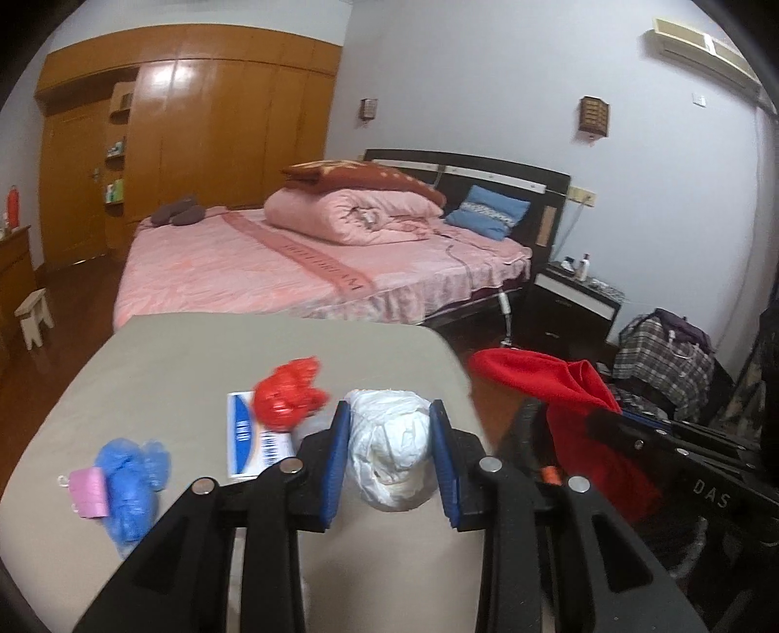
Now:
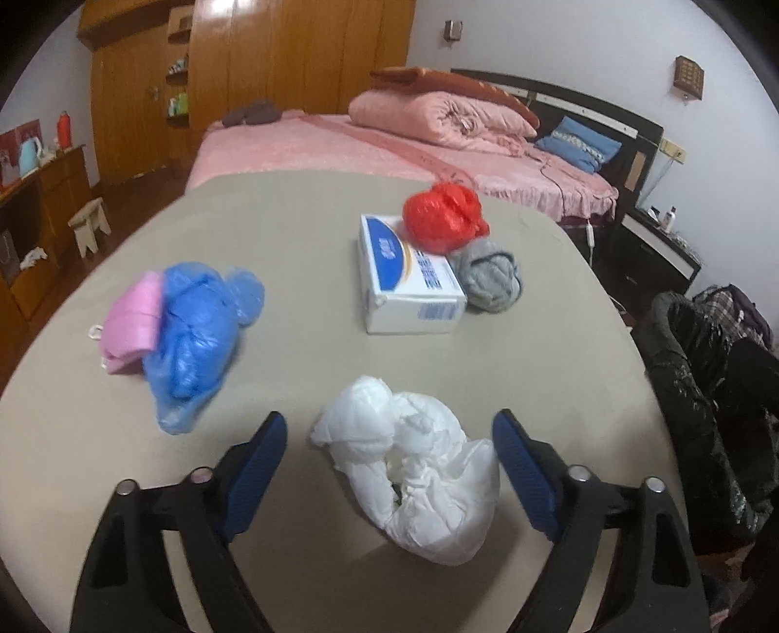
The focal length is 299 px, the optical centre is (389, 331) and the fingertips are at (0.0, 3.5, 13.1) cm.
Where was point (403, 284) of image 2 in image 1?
[248, 466]
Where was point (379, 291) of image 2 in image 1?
[232, 474]
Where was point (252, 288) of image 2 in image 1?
[161, 459]
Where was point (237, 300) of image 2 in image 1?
[151, 473]
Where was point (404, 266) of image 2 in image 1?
[251, 448]
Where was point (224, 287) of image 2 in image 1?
[141, 464]
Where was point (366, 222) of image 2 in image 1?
[233, 400]
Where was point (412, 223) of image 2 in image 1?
[258, 410]
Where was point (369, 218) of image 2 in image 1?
[235, 397]
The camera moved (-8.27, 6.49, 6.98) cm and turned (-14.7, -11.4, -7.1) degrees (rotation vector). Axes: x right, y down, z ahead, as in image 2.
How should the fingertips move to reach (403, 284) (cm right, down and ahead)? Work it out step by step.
In image 1: (248, 466)
Lens distortion: too large to triangulate
Depth by eye ≈ 16.7 cm
Right of the camera = (x − centre x) × depth ÷ focal length = (403 − 389) × 16.7 ÷ 299 = 0.8 cm
Down from the camera = (y − centre y) × depth ÷ focal length = (284 − 331) × 16.7 ÷ 299 = -2.6 cm
From the fingertips = (right, down, depth) − fingertips = (0.8, -2.6, 16.7) − (0.0, 3.5, 13.1) = (0.8, -6.1, 3.6) cm
Is that point where the fingertips would close? no
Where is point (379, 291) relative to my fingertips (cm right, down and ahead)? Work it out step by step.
In image 1: (232, 474)
Lens distortion: too large to triangulate
Depth by eye ≈ 16.0 cm
Right of the camera = (x − centre x) × depth ÷ focal length = (379 − 389) × 16.0 ÷ 299 = -0.5 cm
Down from the camera = (y − centre y) × depth ÷ focal length = (291 − 331) × 16.0 ÷ 299 = -2.1 cm
From the fingertips = (right, down, depth) − fingertips = (-0.5, -2.1, 16.0) − (0.0, 3.5, 13.1) = (-0.5, -5.6, 2.9) cm
Is that point where the fingertips would close? no
